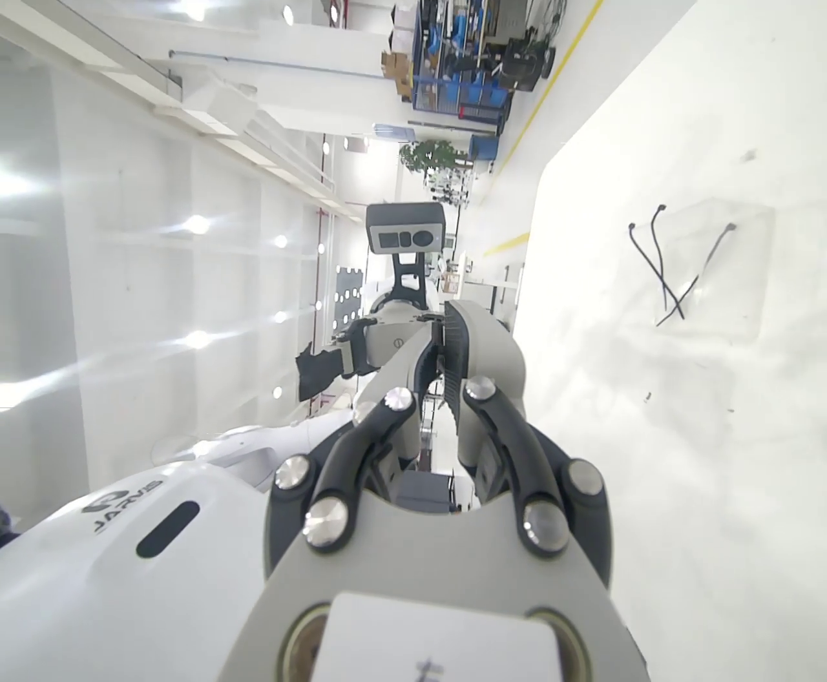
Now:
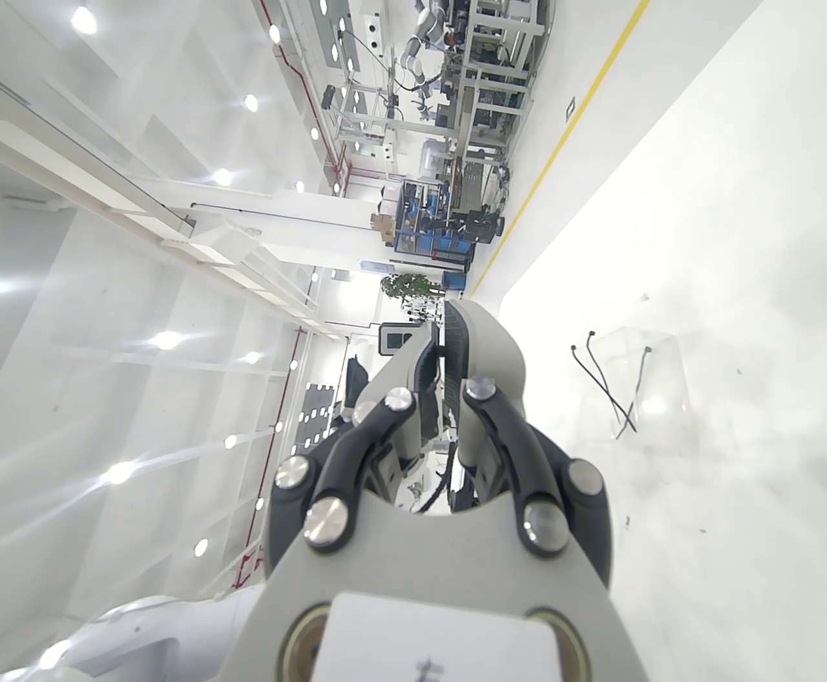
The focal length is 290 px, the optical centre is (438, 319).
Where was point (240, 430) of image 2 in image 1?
[285, 307]
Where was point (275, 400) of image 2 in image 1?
[311, 282]
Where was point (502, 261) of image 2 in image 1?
[546, 118]
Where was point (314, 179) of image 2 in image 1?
[305, 2]
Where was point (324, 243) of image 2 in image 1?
[330, 101]
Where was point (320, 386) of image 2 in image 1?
[349, 269]
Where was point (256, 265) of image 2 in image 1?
[260, 134]
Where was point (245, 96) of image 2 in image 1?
out of view
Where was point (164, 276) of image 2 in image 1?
[171, 152]
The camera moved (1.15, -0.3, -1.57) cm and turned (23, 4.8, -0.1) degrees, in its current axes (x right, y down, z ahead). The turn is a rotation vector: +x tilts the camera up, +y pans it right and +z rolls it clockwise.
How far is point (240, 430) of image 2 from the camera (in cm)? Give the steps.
Match in image 1: (285, 307)
Lens distortion: small
Without the rotation = (285, 307) rotated by (-23, -4.8, 0.1) degrees = (240, 431)
Disparity in y = 431 - 430 = 1 px, too small to triangulate
Estimated depth ≈ 551.7 cm
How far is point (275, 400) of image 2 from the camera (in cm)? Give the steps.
Match in image 1: (311, 282)
Lens distortion: small
Without the rotation = (311, 282) rotated by (-23, -4.8, 0.1) degrees = (276, 401)
Disparity in x = 276 - 275 = 1 px, too small to triangulate
Estimated depth ≈ 649.1 cm
